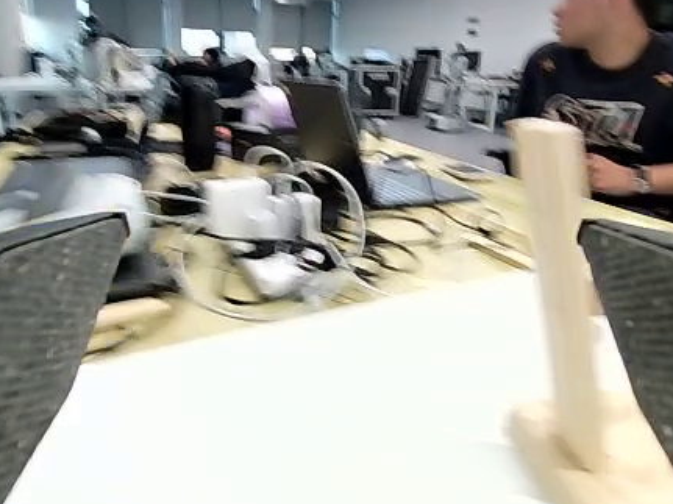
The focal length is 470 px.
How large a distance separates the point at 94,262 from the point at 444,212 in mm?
868

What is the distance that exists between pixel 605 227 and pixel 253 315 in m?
0.47

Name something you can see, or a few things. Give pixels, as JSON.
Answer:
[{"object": "distant stool", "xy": [566, 298]}]

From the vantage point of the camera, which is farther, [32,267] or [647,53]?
[647,53]

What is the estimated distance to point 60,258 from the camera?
0.250 feet

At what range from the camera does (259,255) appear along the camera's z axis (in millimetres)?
594

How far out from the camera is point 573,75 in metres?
1.12

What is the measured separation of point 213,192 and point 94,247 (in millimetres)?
554

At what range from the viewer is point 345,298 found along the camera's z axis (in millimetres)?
573

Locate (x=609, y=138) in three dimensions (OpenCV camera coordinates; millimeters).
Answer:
(647, -270, 1079)

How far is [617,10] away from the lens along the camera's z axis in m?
0.99

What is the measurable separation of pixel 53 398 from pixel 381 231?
72.7 cm

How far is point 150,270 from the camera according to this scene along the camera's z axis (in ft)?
1.94

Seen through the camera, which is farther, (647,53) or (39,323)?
(647,53)

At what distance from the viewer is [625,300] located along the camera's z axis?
0.263 feet

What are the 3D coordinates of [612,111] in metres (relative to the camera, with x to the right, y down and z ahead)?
(0.648, -0.329, 1.064)

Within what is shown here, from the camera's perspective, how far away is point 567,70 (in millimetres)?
1132
